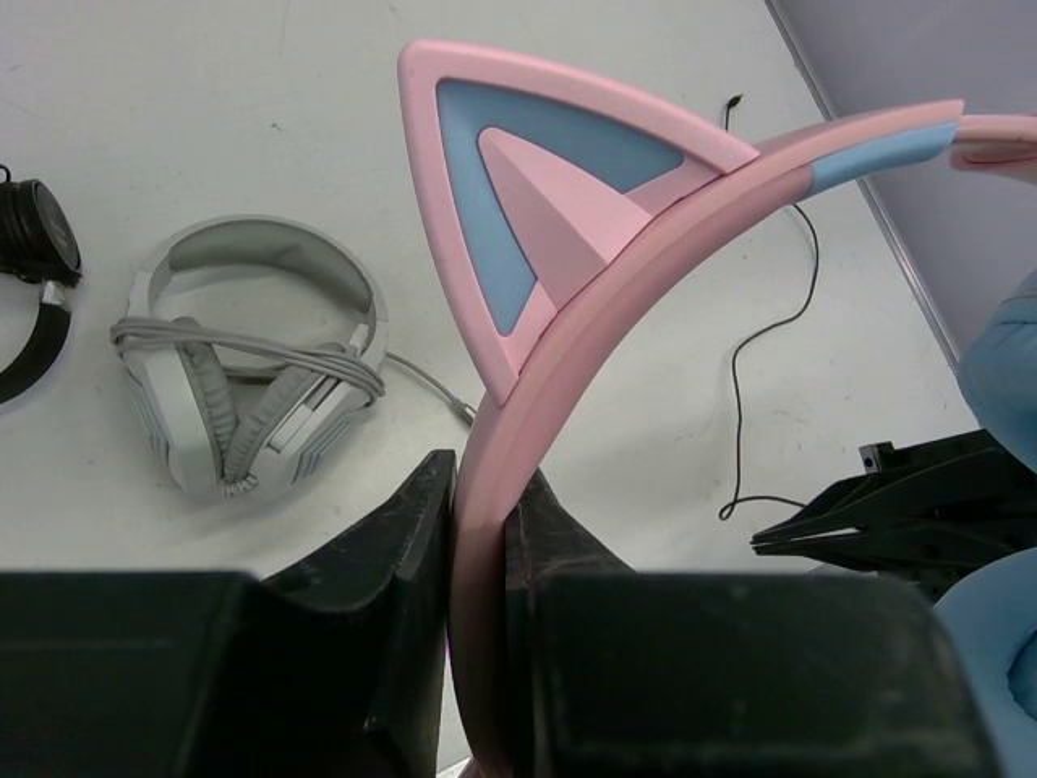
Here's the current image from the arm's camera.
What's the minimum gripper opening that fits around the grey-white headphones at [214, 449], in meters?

0.175 m

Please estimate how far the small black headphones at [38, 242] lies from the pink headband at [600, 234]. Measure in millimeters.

460 mm

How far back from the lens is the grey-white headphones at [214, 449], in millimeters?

392 mm

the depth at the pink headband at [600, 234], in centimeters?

9.3 cm

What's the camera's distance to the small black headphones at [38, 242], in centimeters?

41.3 cm

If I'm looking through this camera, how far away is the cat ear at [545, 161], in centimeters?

9.1 cm

